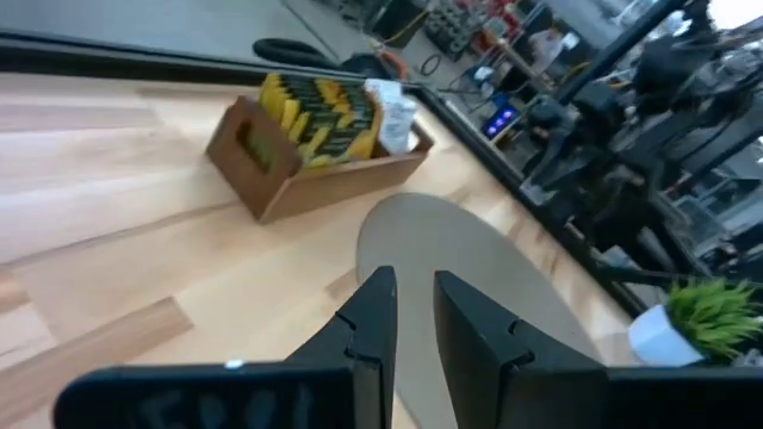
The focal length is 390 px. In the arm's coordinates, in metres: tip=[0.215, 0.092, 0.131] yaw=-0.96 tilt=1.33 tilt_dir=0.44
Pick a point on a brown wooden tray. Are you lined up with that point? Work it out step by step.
Brown wooden tray: pixel (255, 151)
Going straight down, the gripper lands: below the picture
Gap right in the picture ≈ -0.057 m
Gap up in the picture ≈ 0.167 m
Picture right, in the arm's axes = (cos(yaw), sin(yaw)) = (cos(-0.96), sin(-0.96)) = (0.574, -0.819)
Picture up, in the arm's axes = (-sin(yaw), cos(yaw)) = (0.819, 0.574)
Move = gap right × picture right + gap up × picture up = -0.057 × (0.574, -0.819) + 0.167 × (0.819, 0.574) = (0.104, 0.143) m
Goal = tip + move = (0.215, 0.092) + (0.104, 0.143) = (0.319, 0.235) m
Length of the move = √(0.104² + 0.143²) = 0.177 m
Lined up (within 0.02 m)? 0.177 ≥ 0.02, so no
